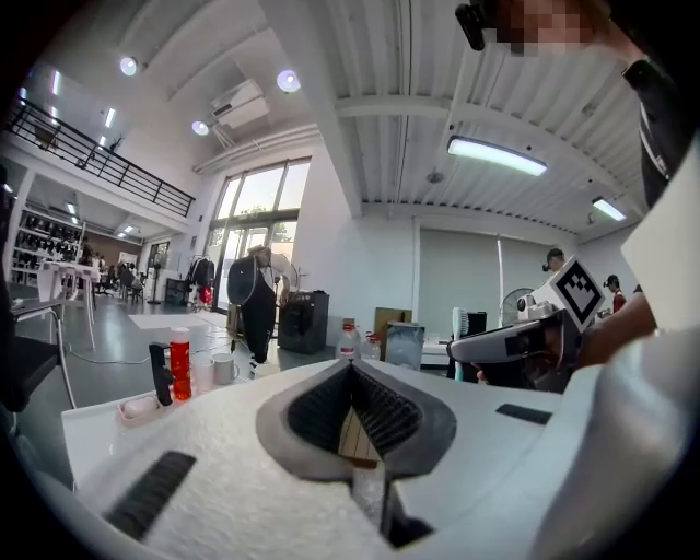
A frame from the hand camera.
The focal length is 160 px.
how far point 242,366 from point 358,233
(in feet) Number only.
8.9
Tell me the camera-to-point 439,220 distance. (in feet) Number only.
9.4
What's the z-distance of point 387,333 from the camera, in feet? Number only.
7.3
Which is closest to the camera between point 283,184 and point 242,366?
point 242,366
